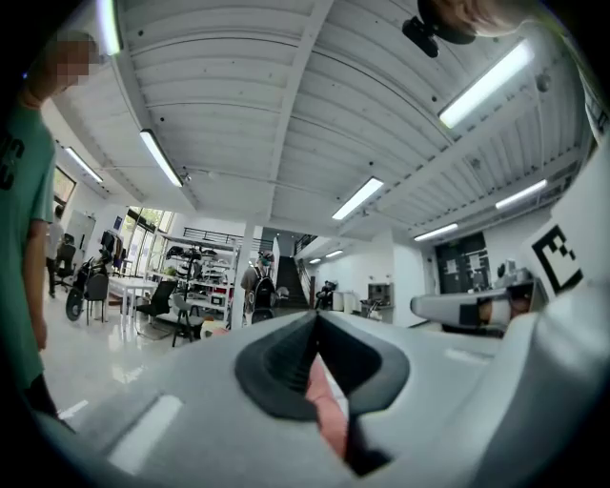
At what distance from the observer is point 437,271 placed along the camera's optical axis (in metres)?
3.89

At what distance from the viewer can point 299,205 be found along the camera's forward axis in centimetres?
296.1

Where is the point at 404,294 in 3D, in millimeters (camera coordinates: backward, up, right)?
(-3178, -1305, 2432)

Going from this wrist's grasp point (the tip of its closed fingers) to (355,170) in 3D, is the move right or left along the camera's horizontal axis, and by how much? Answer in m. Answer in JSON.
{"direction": "right", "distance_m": 0.666}

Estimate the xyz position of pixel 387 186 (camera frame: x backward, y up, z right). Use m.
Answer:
(-2.178, 0.965, 1.325)

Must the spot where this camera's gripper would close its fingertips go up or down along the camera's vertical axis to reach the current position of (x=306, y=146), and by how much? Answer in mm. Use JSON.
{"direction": "up", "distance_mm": 1274}

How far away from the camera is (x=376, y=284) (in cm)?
359.2

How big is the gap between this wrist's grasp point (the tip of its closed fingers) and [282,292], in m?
4.69

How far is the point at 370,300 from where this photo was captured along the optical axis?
3363mm

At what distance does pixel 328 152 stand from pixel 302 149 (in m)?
0.34

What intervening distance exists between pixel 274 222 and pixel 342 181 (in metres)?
1.99

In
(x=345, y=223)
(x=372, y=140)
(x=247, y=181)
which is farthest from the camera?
(x=345, y=223)

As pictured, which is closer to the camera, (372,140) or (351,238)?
(372,140)

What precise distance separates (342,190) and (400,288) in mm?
2794

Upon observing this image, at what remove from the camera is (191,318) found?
169.0 centimetres

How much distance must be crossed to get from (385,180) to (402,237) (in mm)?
2278

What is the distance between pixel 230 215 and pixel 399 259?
443.5 centimetres

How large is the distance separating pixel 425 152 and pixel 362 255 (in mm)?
3371

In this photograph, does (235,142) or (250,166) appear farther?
(250,166)

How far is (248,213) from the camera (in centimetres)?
337.2

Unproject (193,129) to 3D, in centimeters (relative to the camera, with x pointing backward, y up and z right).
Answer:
(-122.1, 142.6, -143.9)

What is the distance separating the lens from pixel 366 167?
185.9 cm

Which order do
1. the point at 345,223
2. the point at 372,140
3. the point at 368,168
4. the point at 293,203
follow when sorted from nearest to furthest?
the point at 372,140, the point at 368,168, the point at 293,203, the point at 345,223

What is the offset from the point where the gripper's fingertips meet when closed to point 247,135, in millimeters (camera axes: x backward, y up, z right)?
(-1333, 1370, -766)

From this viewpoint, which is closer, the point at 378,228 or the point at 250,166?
the point at 250,166

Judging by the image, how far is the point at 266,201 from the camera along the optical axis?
9.404ft

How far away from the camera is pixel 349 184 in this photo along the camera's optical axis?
88.49 inches
